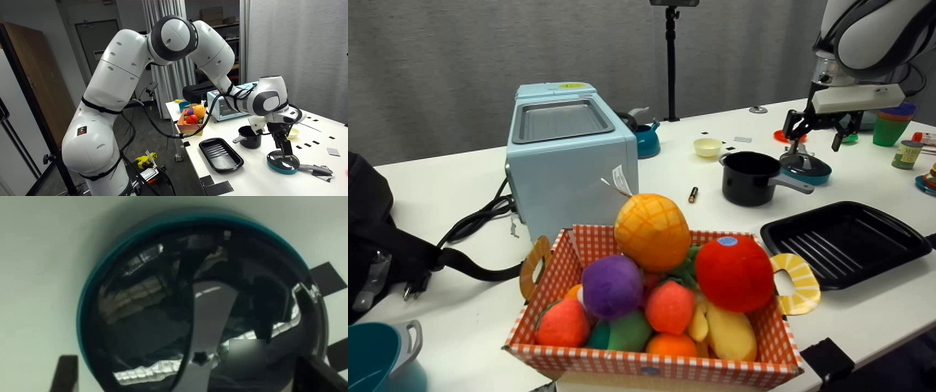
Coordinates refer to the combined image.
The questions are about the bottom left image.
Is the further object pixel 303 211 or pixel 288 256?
pixel 303 211

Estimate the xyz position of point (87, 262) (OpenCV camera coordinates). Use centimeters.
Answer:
(-4.4, -1.7, 20.6)

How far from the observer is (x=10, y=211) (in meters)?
0.19

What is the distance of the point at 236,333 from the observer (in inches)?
7.46

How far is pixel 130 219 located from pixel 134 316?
1.90 inches

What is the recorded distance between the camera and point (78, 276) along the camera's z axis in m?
0.21

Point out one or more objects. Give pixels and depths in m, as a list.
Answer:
- lid (148, 321): 0.186 m
- shallow teal-sided pan (84, 310): 0.186 m

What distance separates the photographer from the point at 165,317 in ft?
0.61

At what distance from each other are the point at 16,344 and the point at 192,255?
0.12 metres

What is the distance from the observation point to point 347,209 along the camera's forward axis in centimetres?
20.6

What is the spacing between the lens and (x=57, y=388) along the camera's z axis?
12.3 centimetres

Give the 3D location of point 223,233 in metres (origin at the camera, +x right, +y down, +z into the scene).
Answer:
(0.020, -0.025, 0.176)

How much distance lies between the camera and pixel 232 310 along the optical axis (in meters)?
0.19

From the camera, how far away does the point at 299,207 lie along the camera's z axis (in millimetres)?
203

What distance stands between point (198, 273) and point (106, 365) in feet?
0.21

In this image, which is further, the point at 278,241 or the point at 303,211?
the point at 303,211
